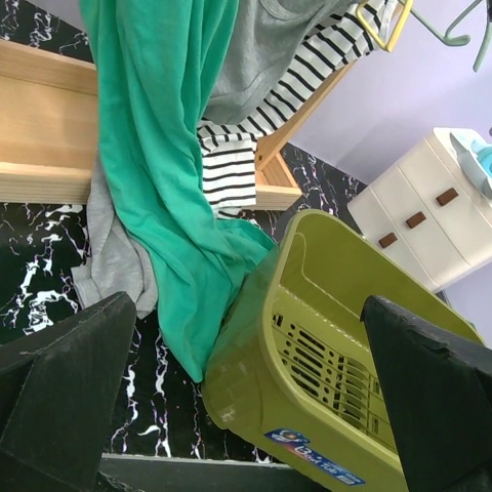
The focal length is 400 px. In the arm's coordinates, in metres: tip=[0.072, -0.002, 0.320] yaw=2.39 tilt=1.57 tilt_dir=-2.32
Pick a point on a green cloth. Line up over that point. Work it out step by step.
Green cloth: at (158, 50)
Where the gripper would land: (57, 462)
Offset right in the image ≈ -0.057 m, after correcting for the viewing angle (in raw pixels, the point is right of the landing spot)
Offset up in the image ≈ 0.300 m
Image right, in the arm's axes = (cos(yaw), sin(yaw)) = (cos(2.39), sin(2.39)) = (-0.731, 0.683)
Image up, in the arm's axes = (-sin(yaw), cos(yaw)) = (-0.683, -0.731)
Move = offset right × image right + offset up × image up = -0.057 × (-0.731, 0.683) + 0.300 × (-0.683, -0.731) = (-0.163, -0.258) m
Target = tip + move = (0.072, -0.002) + (-0.163, -0.258) = (-0.091, -0.260) m
Length of the move = √((-0.163)² + (-0.258)²) = 0.305 m
Lined up to begin with (within 0.02 m)? 0.305 ≥ 0.02, so no
